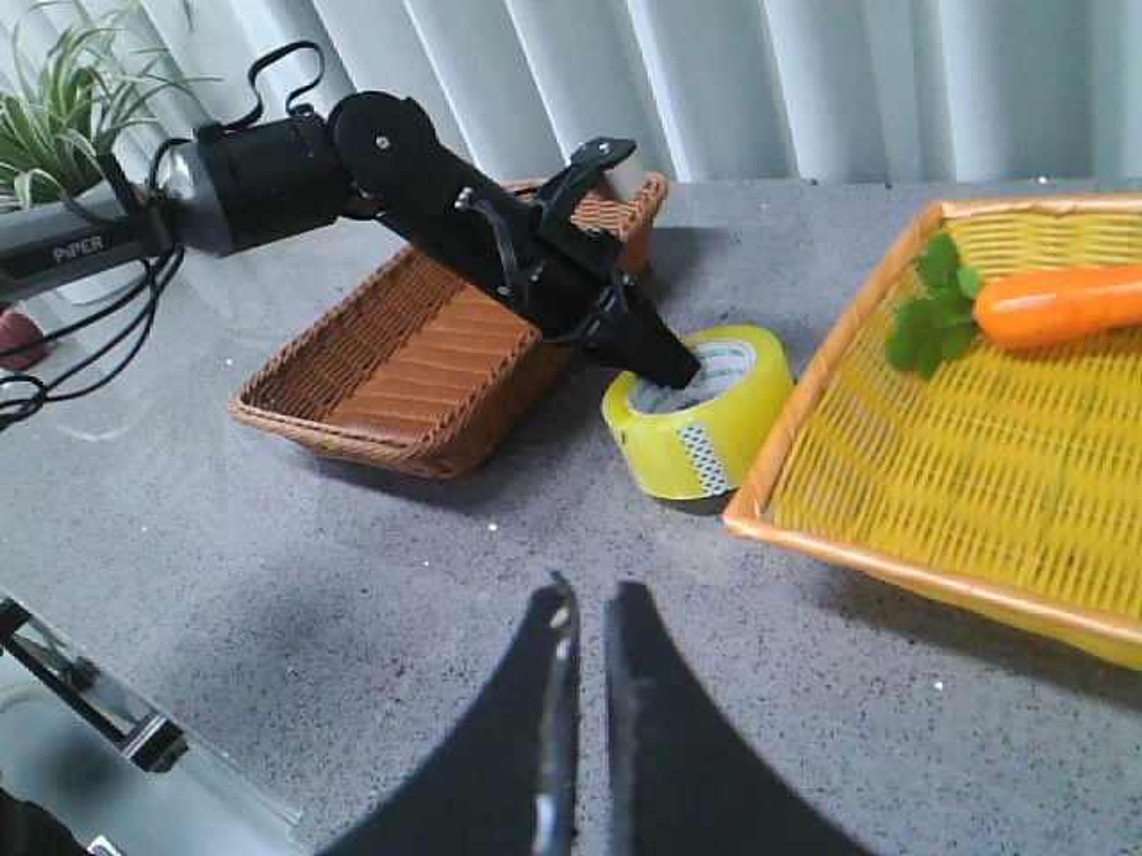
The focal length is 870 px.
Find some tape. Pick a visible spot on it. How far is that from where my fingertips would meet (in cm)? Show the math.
Where the fingertips would meet: at (583, 646), depth ≈ 11.7 cm
Tape: at (700, 407), depth ≈ 46.4 cm
Forward = object depth − fingertip depth = 46.4 − 11.7 = 34.7 cm
Right of the fingertips ≈ 6.4 cm
Down from the fingertips ≈ -3.3 cm
Distance = √(forward² + right² + down²) = √(34.7² + 6.4² + (-3.3)²) = 35.4 cm
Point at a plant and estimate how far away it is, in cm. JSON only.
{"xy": [65, 91], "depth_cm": 121.0}
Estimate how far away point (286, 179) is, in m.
0.425
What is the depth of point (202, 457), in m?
0.765
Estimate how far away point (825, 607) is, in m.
0.429
